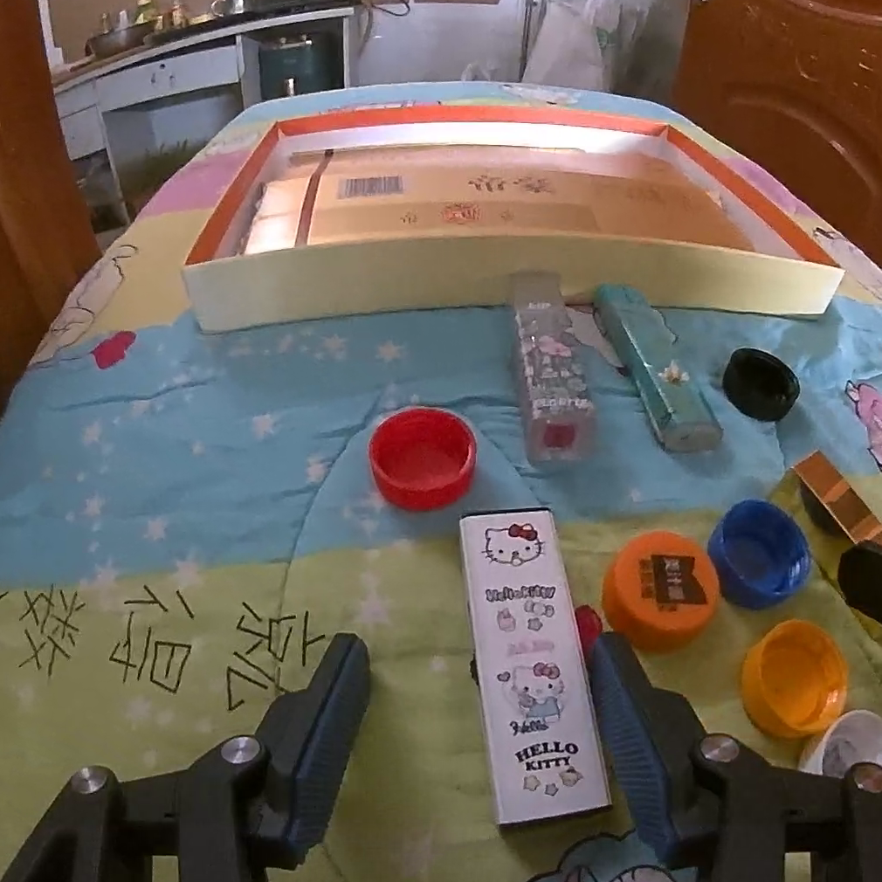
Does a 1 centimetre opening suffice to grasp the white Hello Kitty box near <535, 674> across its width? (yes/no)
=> no
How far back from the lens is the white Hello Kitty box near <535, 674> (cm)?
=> 11.5 centimetres
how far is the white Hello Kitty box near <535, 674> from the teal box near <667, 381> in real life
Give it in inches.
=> 4.4 inches
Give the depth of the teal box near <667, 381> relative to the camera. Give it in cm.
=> 17.3 centimetres
